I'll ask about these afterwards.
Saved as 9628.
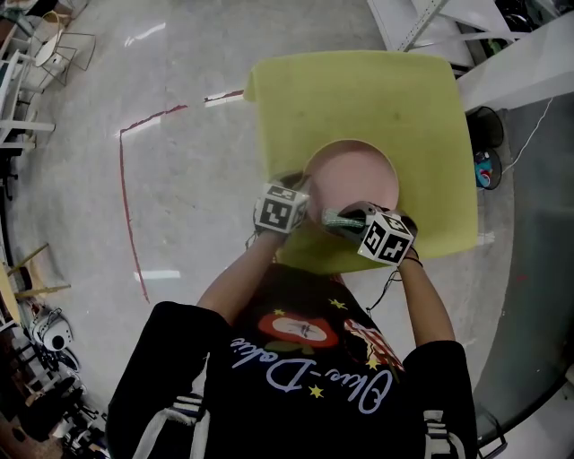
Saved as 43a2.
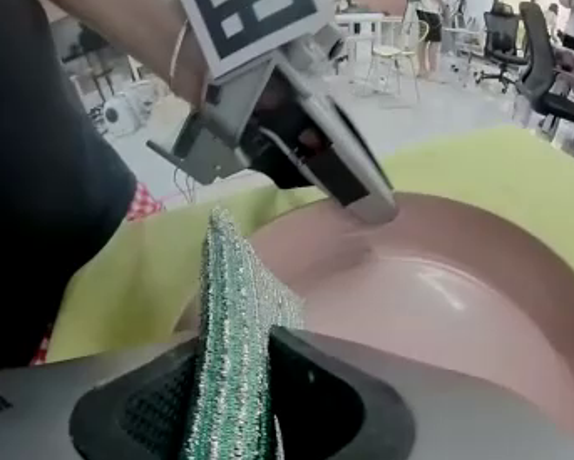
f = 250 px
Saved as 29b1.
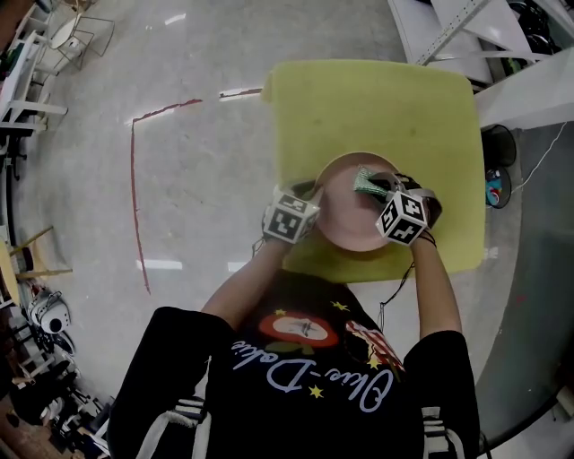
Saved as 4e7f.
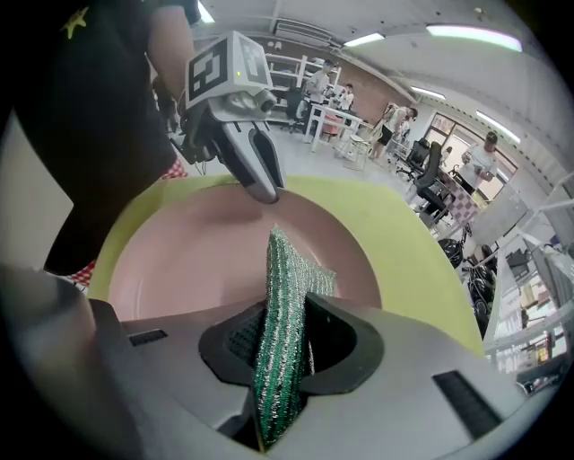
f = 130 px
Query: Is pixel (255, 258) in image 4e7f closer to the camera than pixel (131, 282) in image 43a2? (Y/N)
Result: Y
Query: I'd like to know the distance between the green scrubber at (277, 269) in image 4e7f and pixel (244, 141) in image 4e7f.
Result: 131 mm
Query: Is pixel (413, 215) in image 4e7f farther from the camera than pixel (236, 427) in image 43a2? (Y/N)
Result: Y
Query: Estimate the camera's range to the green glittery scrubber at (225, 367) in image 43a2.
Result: 75 mm
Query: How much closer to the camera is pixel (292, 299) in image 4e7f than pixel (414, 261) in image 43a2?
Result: 106 mm
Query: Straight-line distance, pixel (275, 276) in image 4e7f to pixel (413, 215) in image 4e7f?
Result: 374 mm
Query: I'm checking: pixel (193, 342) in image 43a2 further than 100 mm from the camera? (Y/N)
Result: N
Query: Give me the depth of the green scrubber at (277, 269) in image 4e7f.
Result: 91 mm
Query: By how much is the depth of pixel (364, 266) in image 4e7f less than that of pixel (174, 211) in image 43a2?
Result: 104 mm
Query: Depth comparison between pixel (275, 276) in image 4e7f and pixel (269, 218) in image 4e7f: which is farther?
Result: pixel (269, 218) in image 4e7f
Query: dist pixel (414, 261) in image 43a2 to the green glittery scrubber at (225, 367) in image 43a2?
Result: 160 mm
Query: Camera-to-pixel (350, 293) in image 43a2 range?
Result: 173 mm
